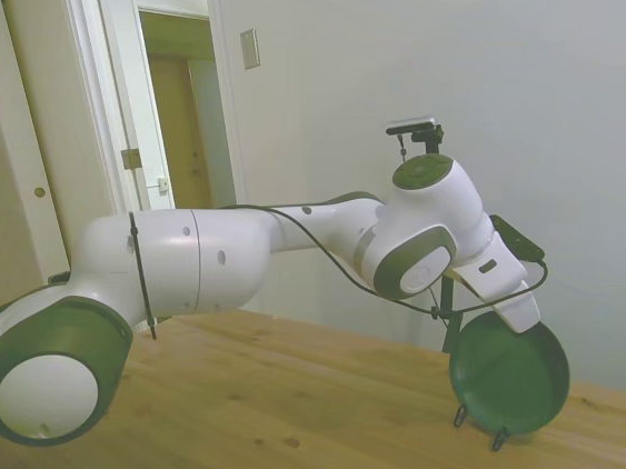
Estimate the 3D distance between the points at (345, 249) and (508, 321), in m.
0.224
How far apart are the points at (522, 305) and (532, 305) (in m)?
0.013
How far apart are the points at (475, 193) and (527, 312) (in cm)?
17.0
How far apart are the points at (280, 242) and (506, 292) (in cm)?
28.4
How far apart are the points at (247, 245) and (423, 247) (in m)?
0.207
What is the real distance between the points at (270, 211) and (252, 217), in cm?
6.8
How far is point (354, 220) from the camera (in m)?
0.574
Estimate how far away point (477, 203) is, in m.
0.519
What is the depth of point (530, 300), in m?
0.542
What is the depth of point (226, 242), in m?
0.424
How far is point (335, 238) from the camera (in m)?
0.597
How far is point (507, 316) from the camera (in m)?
0.550
